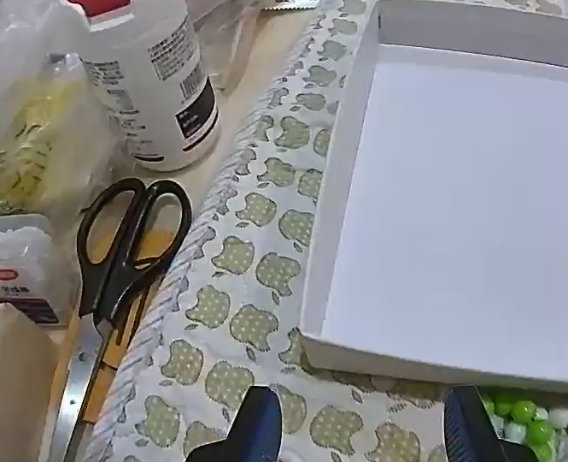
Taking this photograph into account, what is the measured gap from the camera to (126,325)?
0.743 ft

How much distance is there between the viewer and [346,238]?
23.0 centimetres

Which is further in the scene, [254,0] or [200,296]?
[254,0]

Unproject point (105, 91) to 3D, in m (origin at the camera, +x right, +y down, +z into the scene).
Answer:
(-0.084, -0.064, 0.228)

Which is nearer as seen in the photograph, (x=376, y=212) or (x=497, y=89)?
(x=376, y=212)

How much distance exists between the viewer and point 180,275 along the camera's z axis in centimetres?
22.9

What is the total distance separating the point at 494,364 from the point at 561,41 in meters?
0.200

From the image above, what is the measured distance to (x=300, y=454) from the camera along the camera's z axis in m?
0.183

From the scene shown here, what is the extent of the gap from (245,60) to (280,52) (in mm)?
23

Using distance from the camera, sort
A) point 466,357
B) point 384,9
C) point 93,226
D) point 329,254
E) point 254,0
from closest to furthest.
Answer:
point 466,357 < point 329,254 < point 93,226 < point 384,9 < point 254,0

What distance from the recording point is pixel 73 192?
0.826 feet

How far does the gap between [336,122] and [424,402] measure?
0.123 meters

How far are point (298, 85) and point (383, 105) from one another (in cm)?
5.2

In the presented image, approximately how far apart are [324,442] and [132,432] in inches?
3.05

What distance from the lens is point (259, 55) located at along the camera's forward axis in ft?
1.066

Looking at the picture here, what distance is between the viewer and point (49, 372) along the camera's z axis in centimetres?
21.7

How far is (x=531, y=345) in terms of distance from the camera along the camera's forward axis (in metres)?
0.189

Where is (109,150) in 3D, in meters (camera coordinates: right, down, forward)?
(-0.089, -0.041, 0.254)

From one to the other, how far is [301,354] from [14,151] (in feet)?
0.543

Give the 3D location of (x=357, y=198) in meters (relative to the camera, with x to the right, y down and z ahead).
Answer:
(0.034, -0.015, 0.241)

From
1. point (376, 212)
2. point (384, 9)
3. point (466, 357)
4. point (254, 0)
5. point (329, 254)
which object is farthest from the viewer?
point (254, 0)

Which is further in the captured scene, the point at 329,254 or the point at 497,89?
the point at 497,89

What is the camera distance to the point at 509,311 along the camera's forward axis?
19.9 centimetres
